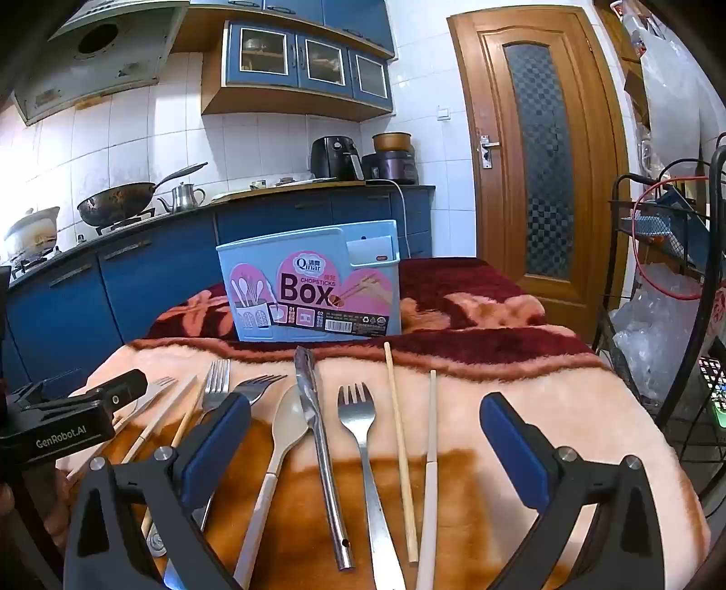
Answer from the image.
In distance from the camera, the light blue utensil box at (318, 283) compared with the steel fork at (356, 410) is farther.
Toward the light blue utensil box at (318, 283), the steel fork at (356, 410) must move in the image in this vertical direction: up.
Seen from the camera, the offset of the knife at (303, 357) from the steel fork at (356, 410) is 4.6 cm left, 2.6 cm up and 5.8 cm forward.
